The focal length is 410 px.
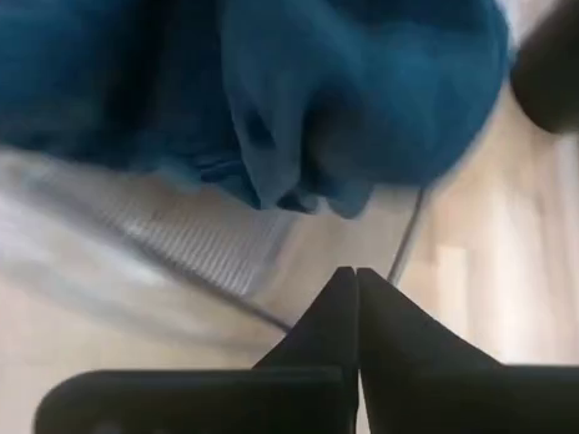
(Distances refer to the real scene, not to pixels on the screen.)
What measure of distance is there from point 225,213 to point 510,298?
18.4 cm

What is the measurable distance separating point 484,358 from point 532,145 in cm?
27.3

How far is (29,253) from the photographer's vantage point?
184mm

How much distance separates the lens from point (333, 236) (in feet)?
0.734

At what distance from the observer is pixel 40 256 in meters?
0.185

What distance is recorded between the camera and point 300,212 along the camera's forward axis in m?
0.221

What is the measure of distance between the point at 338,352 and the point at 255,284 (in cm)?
14.7

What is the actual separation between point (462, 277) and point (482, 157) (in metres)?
0.085

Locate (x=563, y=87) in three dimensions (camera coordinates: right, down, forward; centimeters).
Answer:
(18.5, -8.7, 25.8)

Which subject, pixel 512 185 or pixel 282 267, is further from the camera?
pixel 512 185

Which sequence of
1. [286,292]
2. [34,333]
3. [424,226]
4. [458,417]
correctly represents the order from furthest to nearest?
[424,226] → [286,292] → [34,333] → [458,417]

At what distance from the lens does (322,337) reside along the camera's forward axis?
2.64 inches

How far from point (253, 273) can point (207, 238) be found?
0.095ft

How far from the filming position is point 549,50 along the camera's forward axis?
0.835 ft

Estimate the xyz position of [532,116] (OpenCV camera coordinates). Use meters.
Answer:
(0.181, -0.075, 0.287)

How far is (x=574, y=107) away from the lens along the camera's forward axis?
0.264 m

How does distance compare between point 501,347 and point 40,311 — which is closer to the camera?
point 40,311

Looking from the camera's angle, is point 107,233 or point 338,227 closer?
point 107,233

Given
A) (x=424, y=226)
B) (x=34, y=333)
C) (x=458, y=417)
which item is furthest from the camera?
(x=424, y=226)

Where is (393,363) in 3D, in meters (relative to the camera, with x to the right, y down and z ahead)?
(0.018, 0.025, 0.067)

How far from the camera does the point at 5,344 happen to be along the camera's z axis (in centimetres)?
17.4

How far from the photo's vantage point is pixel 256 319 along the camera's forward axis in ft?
0.664

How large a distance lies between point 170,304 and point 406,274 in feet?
0.422
